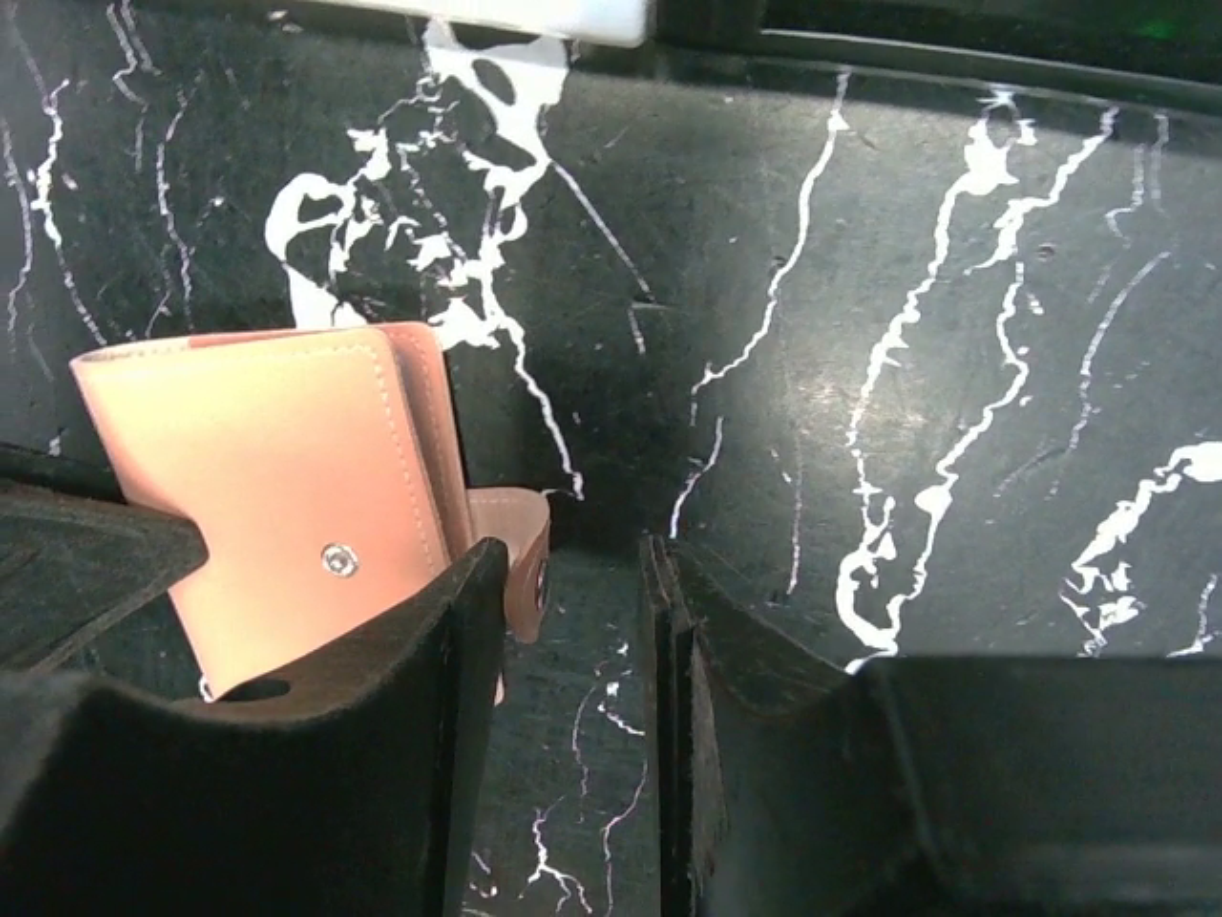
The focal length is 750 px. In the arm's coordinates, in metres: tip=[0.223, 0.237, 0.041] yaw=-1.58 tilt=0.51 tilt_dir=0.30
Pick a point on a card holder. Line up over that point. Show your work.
Card holder: pixel (302, 444)
Spot straight below the gripper: (594, 492)
Gap right in the image ~ -0.058 m
Gap up in the image ~ 0.016 m
Image right, in the arm's axes = (cos(yaw), sin(yaw)) = (cos(-1.58), sin(-1.58)) = (-0.009, -1.000)
Image up, in the arm's axes = (-sin(yaw), cos(yaw)) = (1.000, -0.009)
Move = gap right * image right + gap up * image up = -0.058 * (-0.009, -1.000) + 0.016 * (1.000, -0.009) = (0.017, 0.058) m
Goal = tip + move = (0.223, 0.237) + (0.017, 0.058) = (0.240, 0.295) m
Length of the move = sqrt(0.017**2 + 0.058**2) = 0.060 m
Lined up before the move (within 0.02 m)? 0.060 >= 0.02, so no
